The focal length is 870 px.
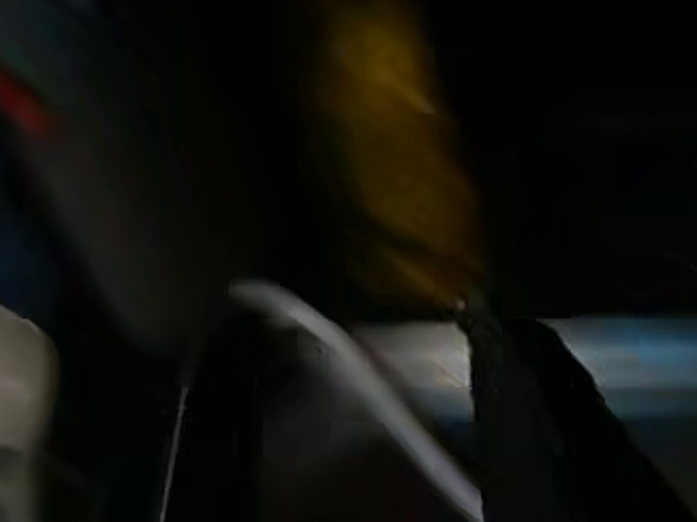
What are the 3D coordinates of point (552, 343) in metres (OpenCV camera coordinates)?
(0.021, 0.008, 0.092)

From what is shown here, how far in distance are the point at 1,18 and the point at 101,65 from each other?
56mm

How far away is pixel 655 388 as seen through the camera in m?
0.38

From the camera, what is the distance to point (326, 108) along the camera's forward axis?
1.454 ft

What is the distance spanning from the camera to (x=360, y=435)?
0.43m

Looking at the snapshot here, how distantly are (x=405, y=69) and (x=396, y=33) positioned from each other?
1.8 centimetres

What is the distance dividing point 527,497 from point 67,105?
38.5 centimetres

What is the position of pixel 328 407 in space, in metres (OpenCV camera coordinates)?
(-0.011, 0.073, 0.443)

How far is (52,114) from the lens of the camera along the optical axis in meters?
0.42

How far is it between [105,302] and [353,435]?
0.557 ft

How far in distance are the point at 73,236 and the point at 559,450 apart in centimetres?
43.2

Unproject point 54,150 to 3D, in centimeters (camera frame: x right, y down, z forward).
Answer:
(-15.4, -5.8, 43.7)

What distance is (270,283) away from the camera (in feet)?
1.60

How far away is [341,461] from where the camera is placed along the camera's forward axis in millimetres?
427

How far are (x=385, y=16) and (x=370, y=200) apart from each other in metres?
0.10

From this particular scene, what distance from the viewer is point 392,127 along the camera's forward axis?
427 mm

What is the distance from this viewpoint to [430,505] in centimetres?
41.9

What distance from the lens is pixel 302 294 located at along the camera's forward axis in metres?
0.50
